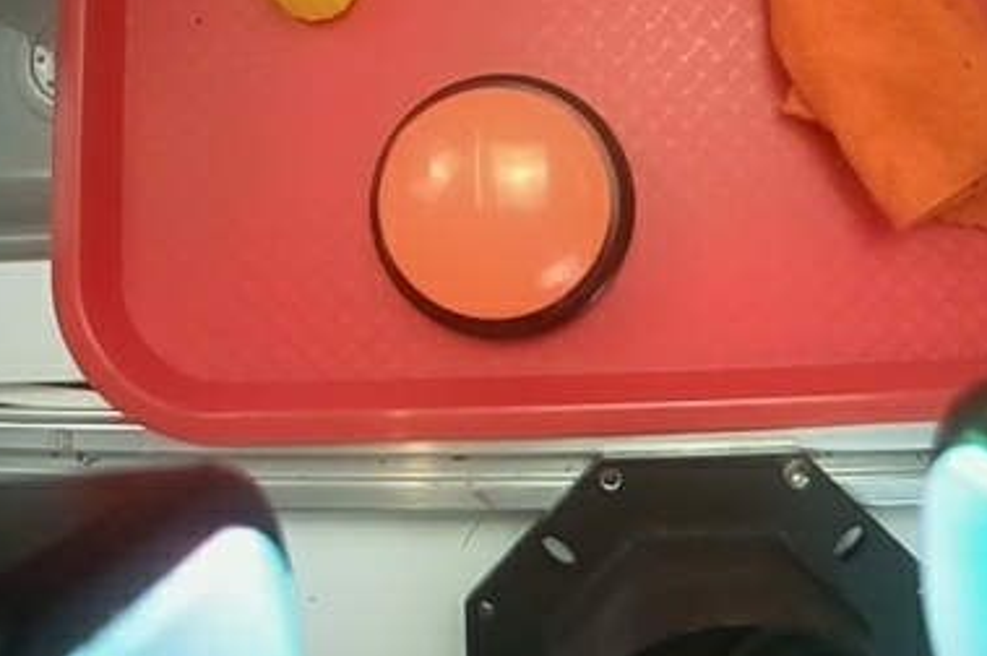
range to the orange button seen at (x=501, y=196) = 0.26 m.
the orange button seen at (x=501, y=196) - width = 0.08 m.
